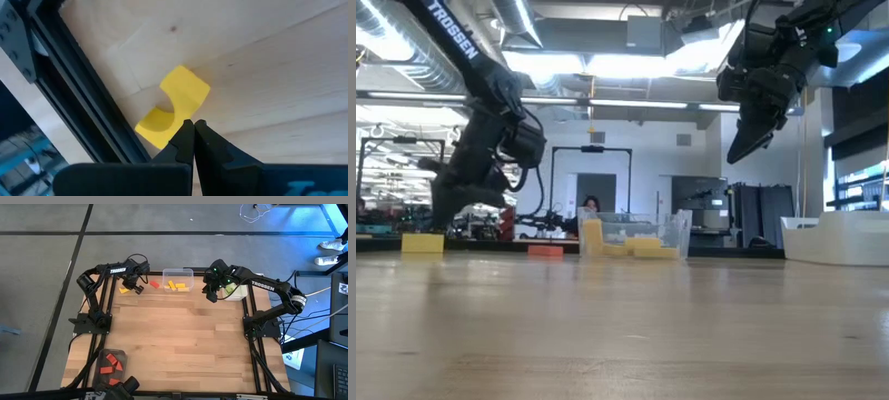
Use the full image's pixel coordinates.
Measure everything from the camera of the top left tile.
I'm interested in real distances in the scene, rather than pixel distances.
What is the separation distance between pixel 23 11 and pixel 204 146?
0.199 metres

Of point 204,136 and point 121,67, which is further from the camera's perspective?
point 121,67

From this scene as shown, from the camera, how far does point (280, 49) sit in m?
0.103

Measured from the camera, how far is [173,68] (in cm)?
13.9

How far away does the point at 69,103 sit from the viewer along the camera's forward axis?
20.1 centimetres

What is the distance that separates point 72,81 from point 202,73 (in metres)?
0.130

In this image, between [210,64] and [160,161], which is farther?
[210,64]

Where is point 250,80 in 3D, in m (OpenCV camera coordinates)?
(0.051, -0.013, 0.118)

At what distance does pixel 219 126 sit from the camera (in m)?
0.145

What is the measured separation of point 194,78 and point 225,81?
0.074 ft

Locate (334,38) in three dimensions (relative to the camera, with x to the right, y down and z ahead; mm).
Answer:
(83, -32, 91)

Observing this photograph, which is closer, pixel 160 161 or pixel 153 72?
pixel 160 161

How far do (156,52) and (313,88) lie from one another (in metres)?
0.109

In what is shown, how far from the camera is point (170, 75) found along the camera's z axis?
130 millimetres

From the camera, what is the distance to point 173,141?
3.02 inches

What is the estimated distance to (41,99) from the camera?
0.796ft

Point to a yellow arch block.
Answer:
(176, 103)

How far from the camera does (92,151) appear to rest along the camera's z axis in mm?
212
